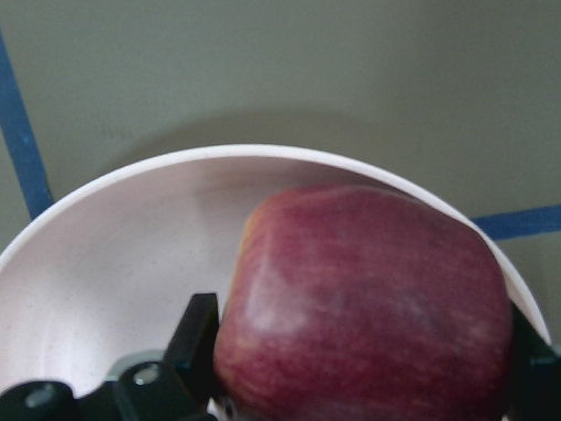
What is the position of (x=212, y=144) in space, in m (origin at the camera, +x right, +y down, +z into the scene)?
(-0.022, -0.022, 0.169)

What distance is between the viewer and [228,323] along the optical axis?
120mm

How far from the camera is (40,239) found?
6.31 inches

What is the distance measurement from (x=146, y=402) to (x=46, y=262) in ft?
0.287

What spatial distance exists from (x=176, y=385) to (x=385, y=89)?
10.7 cm

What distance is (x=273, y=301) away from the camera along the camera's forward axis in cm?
11.5

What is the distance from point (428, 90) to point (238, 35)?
0.062 metres

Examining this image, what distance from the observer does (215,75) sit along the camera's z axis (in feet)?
0.528

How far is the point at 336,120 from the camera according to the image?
16.4cm

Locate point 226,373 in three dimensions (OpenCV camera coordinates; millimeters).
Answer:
(-12, 36, 118)

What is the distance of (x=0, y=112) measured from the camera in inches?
6.61

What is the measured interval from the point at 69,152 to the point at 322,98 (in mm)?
84

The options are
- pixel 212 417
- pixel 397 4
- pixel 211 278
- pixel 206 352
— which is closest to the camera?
pixel 212 417

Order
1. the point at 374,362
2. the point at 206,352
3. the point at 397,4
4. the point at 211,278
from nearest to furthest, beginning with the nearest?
the point at 374,362
the point at 206,352
the point at 397,4
the point at 211,278

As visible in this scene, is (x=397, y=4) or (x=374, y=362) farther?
(x=397, y=4)

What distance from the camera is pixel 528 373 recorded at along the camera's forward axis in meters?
0.111

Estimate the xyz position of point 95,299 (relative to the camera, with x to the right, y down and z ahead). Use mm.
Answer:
(-63, 30, 182)

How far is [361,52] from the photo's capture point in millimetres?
157

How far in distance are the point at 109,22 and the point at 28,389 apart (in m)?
0.107

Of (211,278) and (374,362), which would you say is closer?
(374,362)

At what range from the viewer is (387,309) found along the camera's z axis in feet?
0.367

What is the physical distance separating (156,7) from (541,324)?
0.152 m
